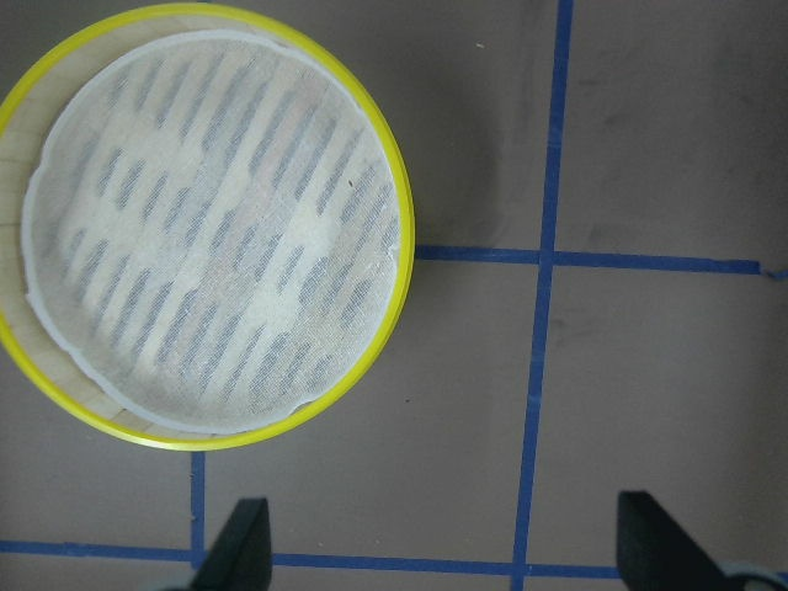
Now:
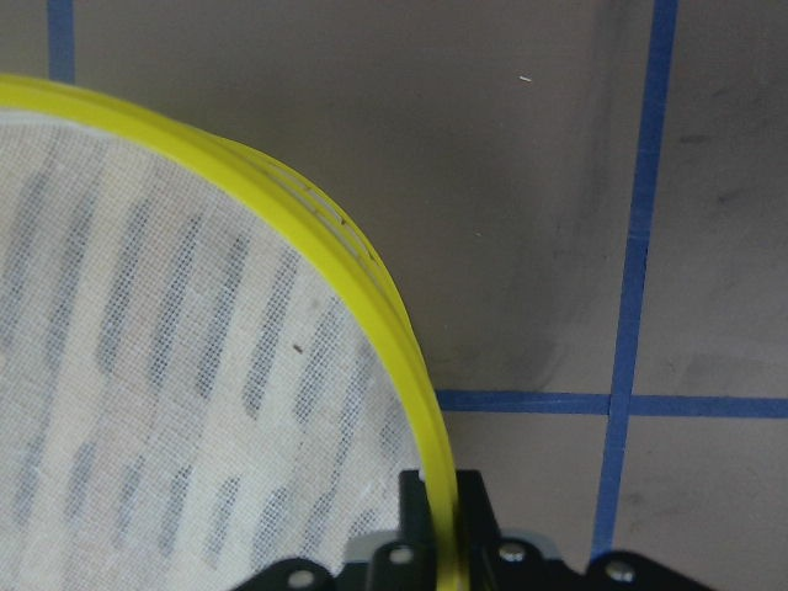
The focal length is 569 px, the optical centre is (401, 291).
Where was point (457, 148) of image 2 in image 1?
[438, 89]
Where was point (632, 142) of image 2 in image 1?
[548, 84]
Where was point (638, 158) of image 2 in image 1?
[552, 95]
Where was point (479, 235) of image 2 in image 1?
[452, 144]
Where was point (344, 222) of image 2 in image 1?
hidden
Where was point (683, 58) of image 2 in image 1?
[578, 32]
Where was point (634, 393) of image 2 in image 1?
[555, 249]
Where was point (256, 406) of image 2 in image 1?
[322, 211]
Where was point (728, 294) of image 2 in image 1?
[615, 184]
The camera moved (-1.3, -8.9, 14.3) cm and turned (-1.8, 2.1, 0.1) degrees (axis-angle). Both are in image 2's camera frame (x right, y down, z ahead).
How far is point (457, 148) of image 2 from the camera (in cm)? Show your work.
In image 1: (438, 89)
Lens distortion: small
With the camera's turn undone = (438, 89) rotated by (1.8, -2.1, -0.1) degrees = (417, 69)
Shift in y = 69 - 148 = -79 px
Pixels from centre = 69 - 291 = -222 px
Depth = (focal length × move down - pixels from centre × move ahead) / shift = (569 × (-8.9) - (-222) × 14.3) / (-79) = (-5064.1 - (-3174.6)) / (-79) = -1889.5 / (-79) = 23.9 cm
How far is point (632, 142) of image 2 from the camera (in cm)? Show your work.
In image 1: (548, 84)
Lens distortion: small
With the camera's turn undone = (548, 84) rotated by (1.8, -2.1, -0.1) degrees = (527, 65)
Shift in x = 527 - 632 = -105 px
Pixels from centre = 527 - 401 = 126 px
Depth = (focal length × move right - pixels from centre × move ahead) / shift = (569 × (-1.3) - 126 × 14.3) / (-105) = (-739.7 - 1801.8) / (-105) = -2541.5 / (-105) = 24.2 cm
